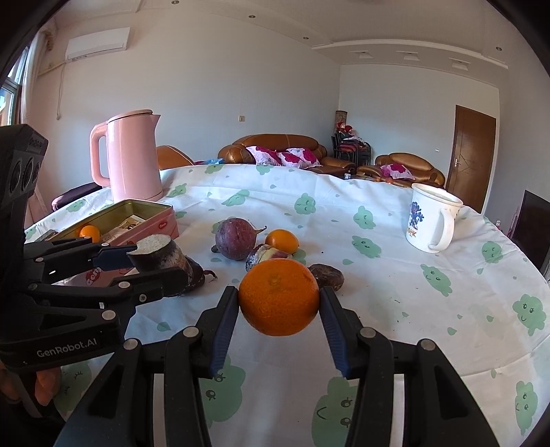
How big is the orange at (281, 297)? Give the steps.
Physical size ~ 4.3 cm
Edge pixels: (238, 297), (319, 297)
Size in the image = 319 - 238 = 81 px
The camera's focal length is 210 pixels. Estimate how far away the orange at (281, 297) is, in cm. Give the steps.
Distance from the camera = focal length * physical size / size in the image = 210 * 4.3 / 81 = 11.1 cm
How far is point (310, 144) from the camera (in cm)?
336.7
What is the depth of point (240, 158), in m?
2.465
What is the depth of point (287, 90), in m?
2.979
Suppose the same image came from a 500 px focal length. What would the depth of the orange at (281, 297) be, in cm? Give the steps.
Distance from the camera = focal length * physical size / size in the image = 500 * 4.3 / 81 = 26.5 cm
